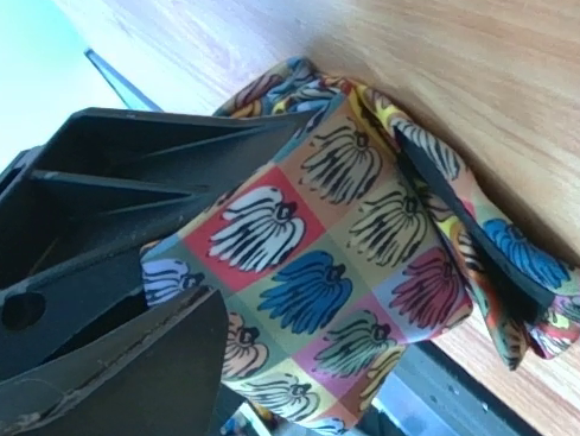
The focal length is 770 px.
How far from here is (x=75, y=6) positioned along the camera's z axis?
25.14 inches

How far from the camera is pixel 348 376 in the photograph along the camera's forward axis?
0.582 ft

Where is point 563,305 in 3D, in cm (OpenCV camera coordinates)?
(5.3, 1.7, 14.1)

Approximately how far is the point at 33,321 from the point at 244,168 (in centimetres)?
5.6

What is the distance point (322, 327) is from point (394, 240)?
25 mm

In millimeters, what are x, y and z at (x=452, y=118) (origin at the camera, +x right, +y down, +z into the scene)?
(31, -19, 144)

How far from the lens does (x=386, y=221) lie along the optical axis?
0.17 m

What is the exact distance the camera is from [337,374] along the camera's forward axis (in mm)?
176

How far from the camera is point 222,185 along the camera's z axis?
0.18m

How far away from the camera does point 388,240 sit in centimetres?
16.6

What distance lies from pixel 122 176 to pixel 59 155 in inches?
0.65

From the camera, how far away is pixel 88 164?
0.710 feet

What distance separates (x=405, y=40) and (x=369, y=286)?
0.06 m

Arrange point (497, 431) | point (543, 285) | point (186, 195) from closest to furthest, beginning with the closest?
point (543, 285) < point (186, 195) < point (497, 431)

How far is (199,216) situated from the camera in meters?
0.16

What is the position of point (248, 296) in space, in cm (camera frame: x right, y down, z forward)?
(-0.8, 1.6, 16.4)

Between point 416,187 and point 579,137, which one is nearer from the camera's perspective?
point 579,137

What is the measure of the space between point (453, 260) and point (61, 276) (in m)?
0.09

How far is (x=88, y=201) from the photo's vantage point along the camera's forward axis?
20.1 centimetres

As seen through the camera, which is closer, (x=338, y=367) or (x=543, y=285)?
(x=543, y=285)

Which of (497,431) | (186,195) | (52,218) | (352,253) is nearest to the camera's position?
(352,253)

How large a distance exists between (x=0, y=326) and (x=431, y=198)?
9.5cm

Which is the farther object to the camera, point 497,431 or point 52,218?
point 497,431
